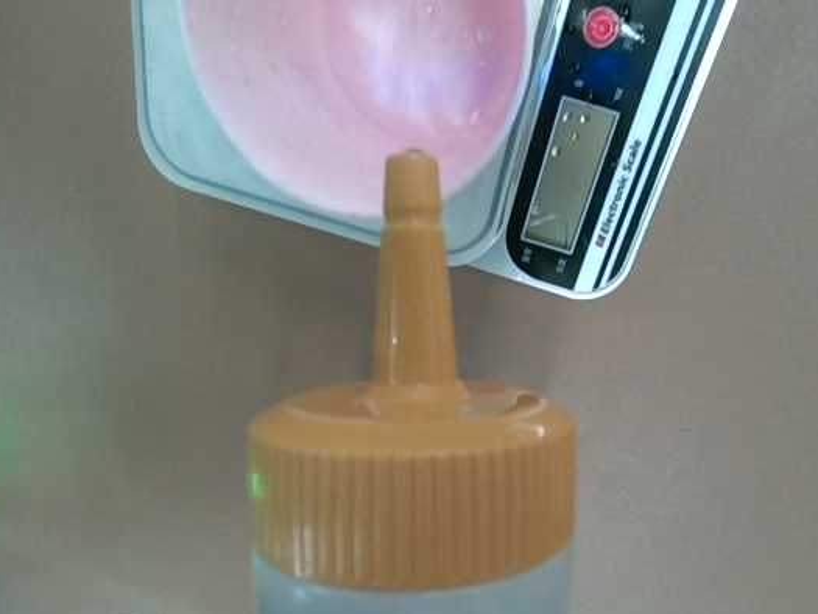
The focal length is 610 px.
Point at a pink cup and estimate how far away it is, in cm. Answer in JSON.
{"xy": [318, 86], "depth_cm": 21.2}
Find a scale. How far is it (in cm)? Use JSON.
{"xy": [553, 217], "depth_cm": 23.4}
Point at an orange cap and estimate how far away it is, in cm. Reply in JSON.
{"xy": [412, 479], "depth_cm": 7.9}
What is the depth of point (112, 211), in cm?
29.5
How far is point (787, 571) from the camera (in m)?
0.32
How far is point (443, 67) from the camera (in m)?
0.20
